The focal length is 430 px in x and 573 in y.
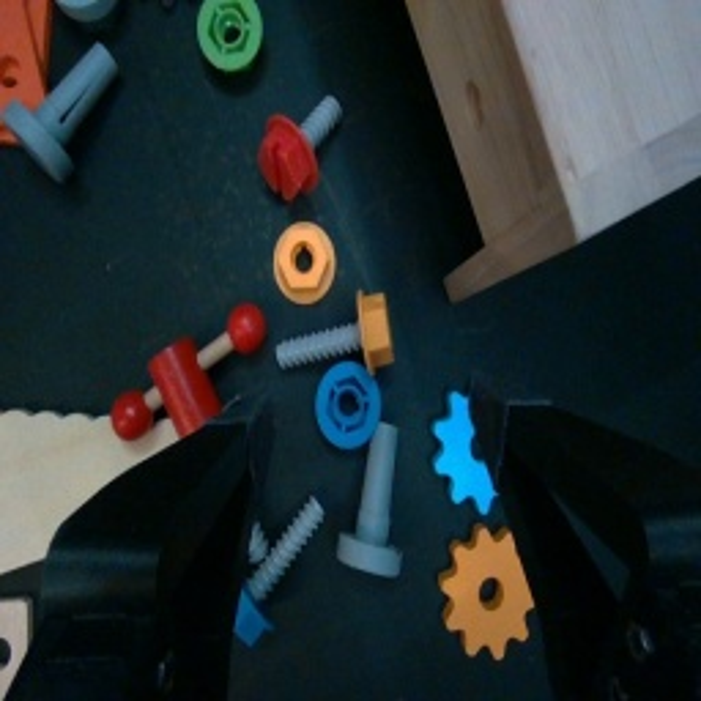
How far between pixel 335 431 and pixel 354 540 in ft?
0.139

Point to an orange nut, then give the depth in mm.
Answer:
[305,264], 241 mm

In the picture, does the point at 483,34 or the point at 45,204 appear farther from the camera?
the point at 45,204

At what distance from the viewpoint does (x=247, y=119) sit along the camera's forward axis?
0.242m

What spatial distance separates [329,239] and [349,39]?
0.289 ft

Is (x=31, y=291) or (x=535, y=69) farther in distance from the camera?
(x=31, y=291)

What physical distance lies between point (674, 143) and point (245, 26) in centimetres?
20.7

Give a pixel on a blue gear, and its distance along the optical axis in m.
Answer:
(458, 453), 0.233 m

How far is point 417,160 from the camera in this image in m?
0.245

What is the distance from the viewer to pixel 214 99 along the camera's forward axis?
0.242 m

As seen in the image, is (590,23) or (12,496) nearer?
(590,23)

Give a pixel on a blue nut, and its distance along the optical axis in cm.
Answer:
(346, 406), 23.4 cm

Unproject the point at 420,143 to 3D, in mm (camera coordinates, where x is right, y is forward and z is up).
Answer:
(39, 246, 88)

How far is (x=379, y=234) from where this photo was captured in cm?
24.3

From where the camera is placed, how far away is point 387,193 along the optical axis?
0.244m

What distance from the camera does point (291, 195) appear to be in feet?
0.732

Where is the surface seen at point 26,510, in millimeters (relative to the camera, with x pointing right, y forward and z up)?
(-174, 226, -65)

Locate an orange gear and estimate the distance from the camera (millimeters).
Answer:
(488, 590), 240 millimeters

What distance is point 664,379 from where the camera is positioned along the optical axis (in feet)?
0.814

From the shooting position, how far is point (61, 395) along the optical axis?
23.3 centimetres

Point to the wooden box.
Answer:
[590, 110]

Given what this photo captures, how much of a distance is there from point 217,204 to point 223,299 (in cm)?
4.1
